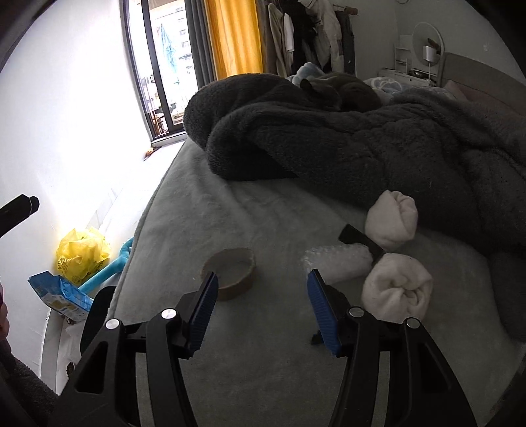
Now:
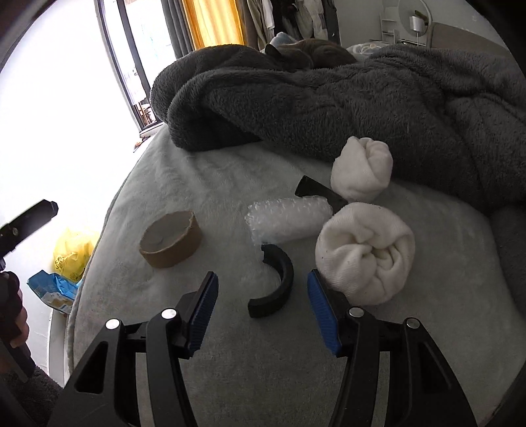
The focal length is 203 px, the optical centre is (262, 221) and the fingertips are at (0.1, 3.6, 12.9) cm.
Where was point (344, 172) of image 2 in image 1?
[379, 222]
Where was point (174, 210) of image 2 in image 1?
[226, 244]
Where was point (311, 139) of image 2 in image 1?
[349, 187]
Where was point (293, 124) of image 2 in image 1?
[335, 172]
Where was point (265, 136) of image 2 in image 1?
[307, 179]
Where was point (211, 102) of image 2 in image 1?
[259, 138]
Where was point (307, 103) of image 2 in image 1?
[348, 151]
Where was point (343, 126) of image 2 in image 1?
[378, 177]
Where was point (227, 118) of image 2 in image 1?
[272, 156]
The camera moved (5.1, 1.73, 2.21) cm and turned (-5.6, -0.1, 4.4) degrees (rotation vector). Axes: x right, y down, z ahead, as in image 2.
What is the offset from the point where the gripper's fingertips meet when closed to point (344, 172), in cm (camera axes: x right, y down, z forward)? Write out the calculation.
Same point in image 1: (379, 222)
Lens distortion: too large to triangulate
Depth by eye ≈ 16.2 cm
Right of the camera ≈ 7.1 cm
Down from the camera ≈ -4.3 cm
From the fingertips = (right, down, depth) - fingertips = (7.1, -4.3, 16.2) - (0.1, 3.6, 12.9) = (7.0, -7.9, 3.3) cm
Between the fingers? no
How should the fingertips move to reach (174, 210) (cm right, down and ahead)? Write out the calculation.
Same point in image 1: (226, 244)
Lens distortion: too large to triangulate
Depth by eye ≈ 20.0 cm
Right of the camera ≈ -9.4 cm
Down from the camera ≈ -1.2 cm
From the fingertips = (right, down, depth) - fingertips = (-9.4, -1.2, 20.0) - (0.1, 3.6, 12.9) = (-9.5, -4.8, 7.1) cm
Between the fingers? no
